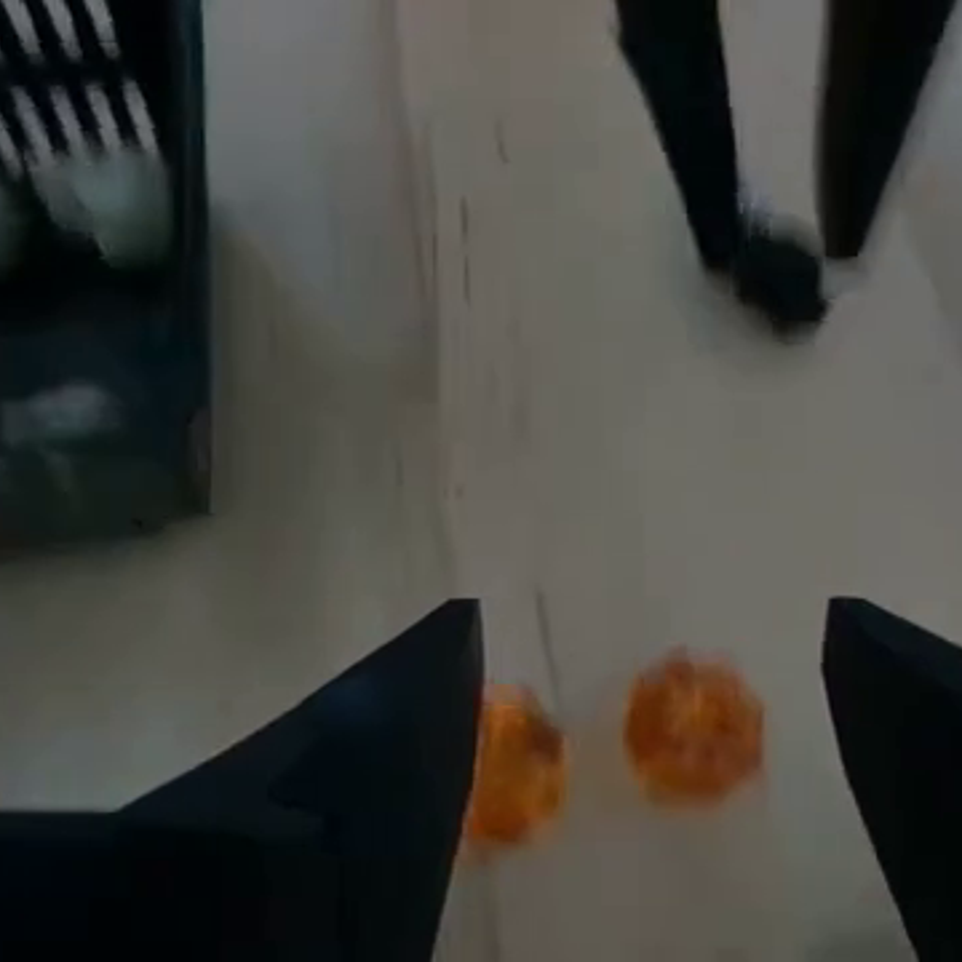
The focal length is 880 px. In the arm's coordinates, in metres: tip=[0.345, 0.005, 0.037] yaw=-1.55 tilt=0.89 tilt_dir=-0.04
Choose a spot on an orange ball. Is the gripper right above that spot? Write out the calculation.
Orange ball: at (693, 720)
Going straight down, the gripper lands at: (612, 724)
Offset right in the picture ≈ 0.013 m
Offset up in the picture ≈ 0.001 m
Picture right, in the arm's axes = (cos(yaw), sin(yaw)) = (cos(-1.55), sin(-1.55)) = (0.021, -1.000)
Picture up, in the arm's axes = (-sin(yaw), cos(yaw)) = (1.000, 0.021)
Move = offset right × picture right + offset up × picture up = 0.013 × (0.021, -1.000) + 0.001 × (1.000, 0.021) = (0.001, -0.013) m
Goal = tip + move = (0.345, 0.005) + (0.001, -0.013) = (0.346, -0.008) m
Length of the move = √(0.001² + (-0.013)²) = 0.013 m
Lined up (within 0.02 m)? 0.013 < 0.02, so yes
